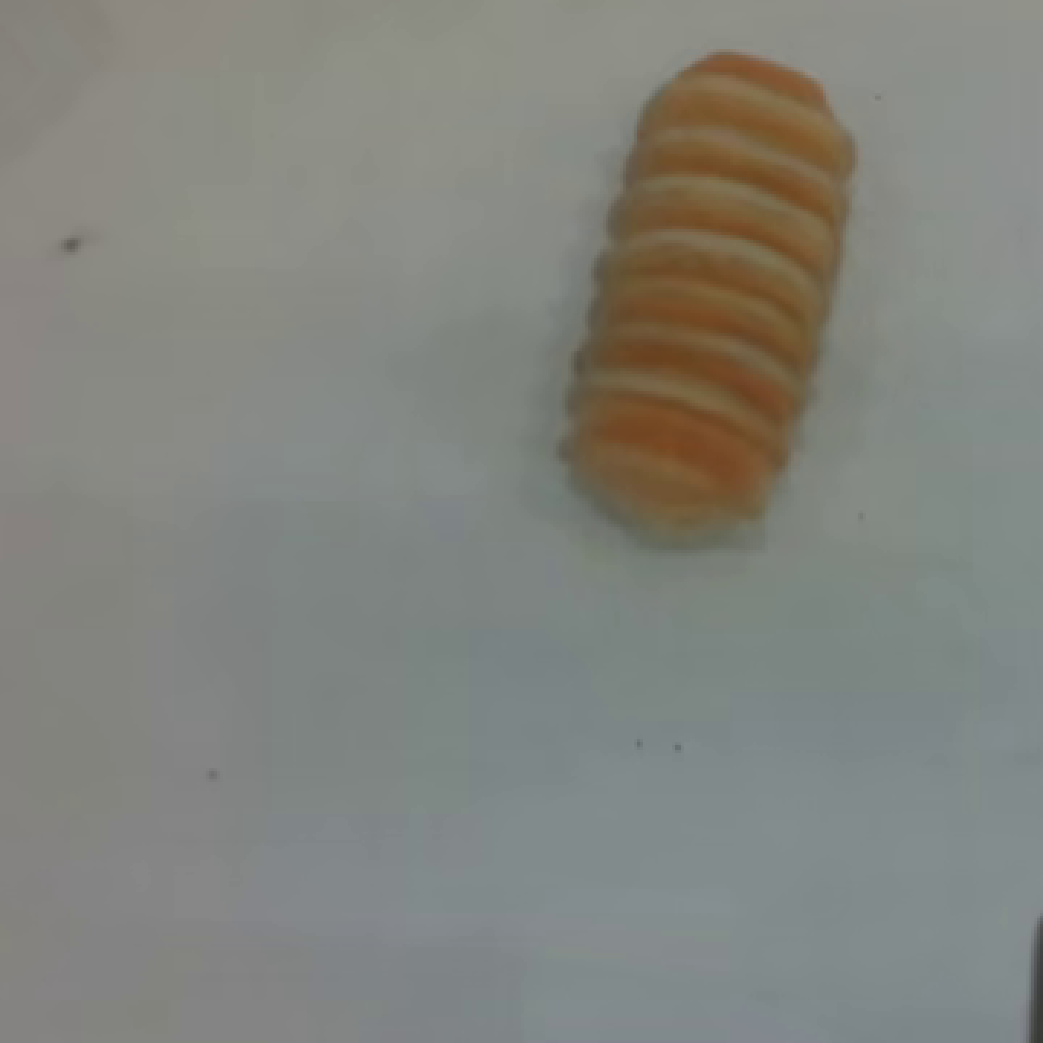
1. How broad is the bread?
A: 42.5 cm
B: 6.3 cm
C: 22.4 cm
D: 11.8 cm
B
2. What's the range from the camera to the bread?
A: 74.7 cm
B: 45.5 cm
B
